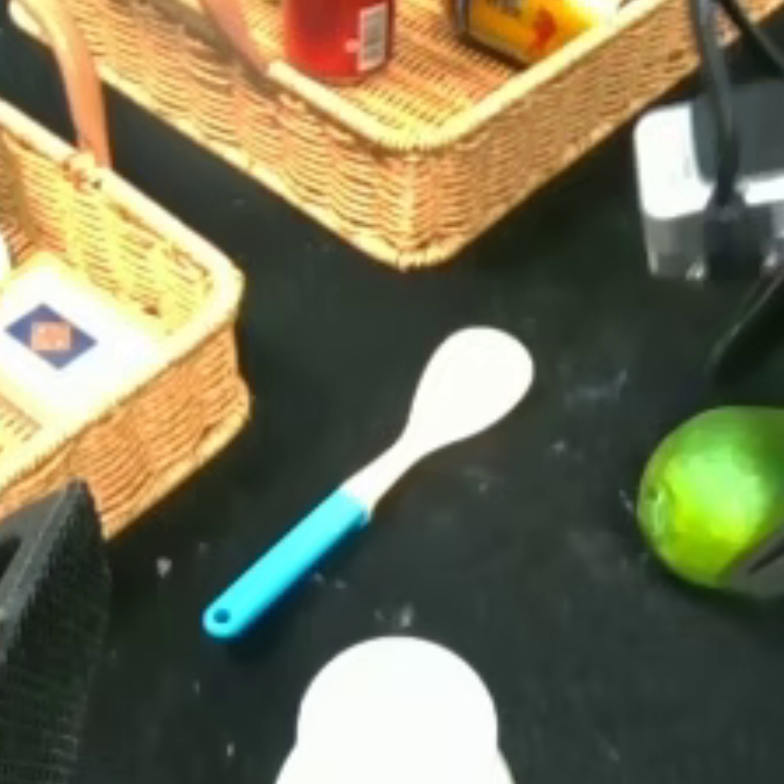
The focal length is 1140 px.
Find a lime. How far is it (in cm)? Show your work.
Location: (743, 470)
Edge pixels: (686, 425), (774, 529)
Span in the image = sqrt((774 - 686)^2 + (529 - 425)^2) = 136 px
True span: about 4.7 cm
Depth = focal length * true span / span in the image = 1140 * 4.7 / 136 = 39.4 cm
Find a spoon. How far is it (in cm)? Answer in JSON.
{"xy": [477, 372], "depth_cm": 46.9}
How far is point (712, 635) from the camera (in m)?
0.411
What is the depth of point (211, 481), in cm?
43.9
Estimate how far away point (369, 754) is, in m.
0.224
